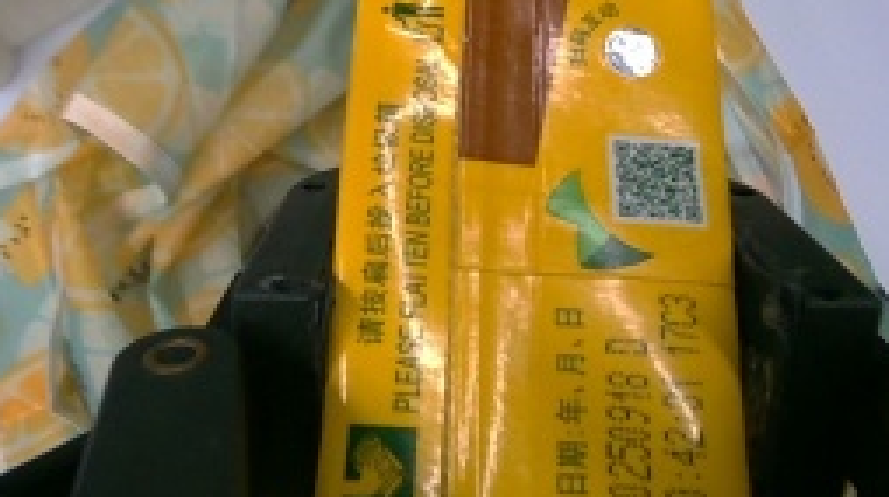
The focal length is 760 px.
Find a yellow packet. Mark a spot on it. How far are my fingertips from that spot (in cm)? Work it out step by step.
Where the fingertips would meet: at (503, 212), depth ≈ 11.2 cm
Yellow packet: at (533, 435), depth ≈ 7.3 cm
Forward = object depth − fingertip depth = 7.3 − 11.2 = -3.9 cm
Right of the fingertips ≈ 0.0 cm
Down from the fingertips ≈ 1.9 cm
Total distance = √(forward² + right² + down²) = √((-3.9)² + 0.0² + 1.9²) = 4.3 cm
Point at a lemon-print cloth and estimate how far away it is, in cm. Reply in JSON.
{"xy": [106, 204], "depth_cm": 20.6}
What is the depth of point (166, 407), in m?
0.061
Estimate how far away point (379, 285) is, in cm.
7.8
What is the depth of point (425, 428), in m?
0.073
